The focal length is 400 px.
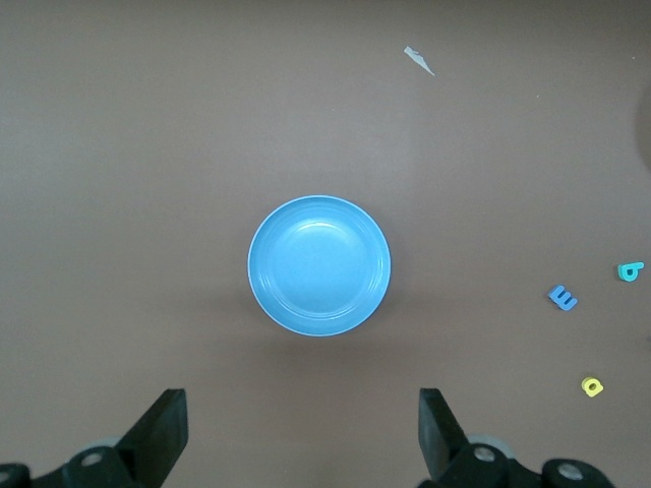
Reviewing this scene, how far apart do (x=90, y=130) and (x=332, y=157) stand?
347 millimetres

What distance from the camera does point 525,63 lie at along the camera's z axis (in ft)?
1.770

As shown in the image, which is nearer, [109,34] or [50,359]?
[109,34]

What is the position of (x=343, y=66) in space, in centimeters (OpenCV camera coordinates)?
(2.0, -25.1, 54.3)

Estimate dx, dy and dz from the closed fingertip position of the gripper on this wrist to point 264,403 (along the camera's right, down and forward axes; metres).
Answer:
(-0.085, 0.169, 0.422)

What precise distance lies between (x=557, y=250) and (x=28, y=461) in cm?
84.9

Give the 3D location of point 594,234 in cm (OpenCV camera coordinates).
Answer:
(37.9, -2.0, 55.8)

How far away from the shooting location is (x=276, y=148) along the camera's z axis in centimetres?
55.4

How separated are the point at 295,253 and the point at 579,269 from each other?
408 mm

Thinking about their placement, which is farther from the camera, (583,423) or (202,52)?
(583,423)

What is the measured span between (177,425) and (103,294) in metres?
0.516

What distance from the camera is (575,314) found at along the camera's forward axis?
56.8cm

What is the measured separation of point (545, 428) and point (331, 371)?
1.090ft

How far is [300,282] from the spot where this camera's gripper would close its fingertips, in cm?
40.2

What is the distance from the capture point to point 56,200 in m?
0.566

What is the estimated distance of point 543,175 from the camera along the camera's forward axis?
55.2cm

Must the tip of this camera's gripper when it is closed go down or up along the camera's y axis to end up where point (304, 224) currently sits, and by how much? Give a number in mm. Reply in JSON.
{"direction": "up", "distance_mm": 97}

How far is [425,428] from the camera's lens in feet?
0.463

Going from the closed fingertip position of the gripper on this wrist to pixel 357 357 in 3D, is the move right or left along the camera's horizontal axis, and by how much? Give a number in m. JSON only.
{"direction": "right", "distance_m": 0.053}

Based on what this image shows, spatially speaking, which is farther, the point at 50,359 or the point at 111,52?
the point at 50,359

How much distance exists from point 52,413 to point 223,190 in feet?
1.409

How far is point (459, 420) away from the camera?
1.914 ft

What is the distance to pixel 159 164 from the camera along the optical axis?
0.559m

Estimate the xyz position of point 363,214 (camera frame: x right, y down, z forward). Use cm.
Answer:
(4.8, -4.7, 53.9)

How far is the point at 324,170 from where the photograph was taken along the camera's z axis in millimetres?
556
